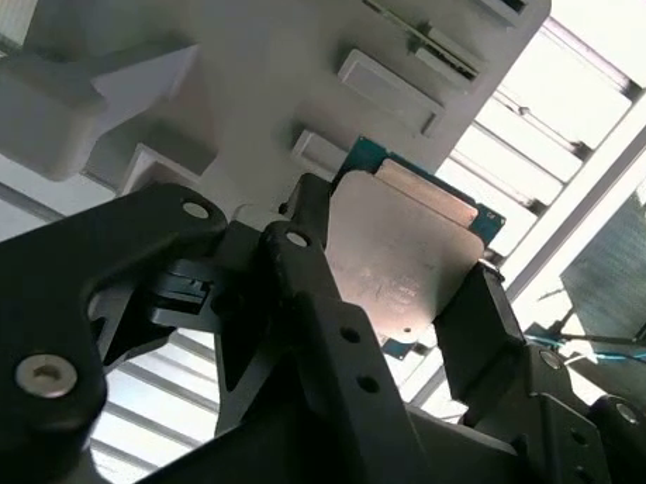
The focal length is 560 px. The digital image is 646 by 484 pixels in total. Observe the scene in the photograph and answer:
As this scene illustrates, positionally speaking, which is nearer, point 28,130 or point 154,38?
point 28,130

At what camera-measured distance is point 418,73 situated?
0.29 metres

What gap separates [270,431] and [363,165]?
0.08 meters

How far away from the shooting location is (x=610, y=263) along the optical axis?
123.2cm

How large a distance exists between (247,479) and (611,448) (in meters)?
0.07

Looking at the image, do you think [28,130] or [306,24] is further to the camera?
[306,24]

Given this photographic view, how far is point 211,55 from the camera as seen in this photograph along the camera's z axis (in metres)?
0.29

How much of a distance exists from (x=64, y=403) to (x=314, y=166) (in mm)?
249

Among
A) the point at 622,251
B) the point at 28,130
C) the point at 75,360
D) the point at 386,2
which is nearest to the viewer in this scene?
the point at 75,360

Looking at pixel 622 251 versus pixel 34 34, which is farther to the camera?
pixel 622 251

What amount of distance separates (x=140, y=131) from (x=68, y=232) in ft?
0.79

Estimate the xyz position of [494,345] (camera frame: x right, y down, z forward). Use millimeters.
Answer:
(40, 24, 125)

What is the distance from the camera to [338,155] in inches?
11.76

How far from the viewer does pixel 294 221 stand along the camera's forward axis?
0.13 metres

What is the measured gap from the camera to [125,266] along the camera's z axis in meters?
0.09

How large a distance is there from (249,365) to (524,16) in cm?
22.8

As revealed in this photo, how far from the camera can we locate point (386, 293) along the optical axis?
148mm

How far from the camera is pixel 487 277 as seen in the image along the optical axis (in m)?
0.14

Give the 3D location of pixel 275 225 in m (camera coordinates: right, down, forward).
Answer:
(-0.009, -0.003, 0.113)

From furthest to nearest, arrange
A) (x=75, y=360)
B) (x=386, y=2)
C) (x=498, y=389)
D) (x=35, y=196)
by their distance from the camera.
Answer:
(x=35, y=196)
(x=386, y=2)
(x=498, y=389)
(x=75, y=360)

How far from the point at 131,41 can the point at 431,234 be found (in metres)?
0.22

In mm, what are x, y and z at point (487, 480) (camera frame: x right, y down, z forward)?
(24, 35, 79)

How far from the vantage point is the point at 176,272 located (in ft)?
0.33
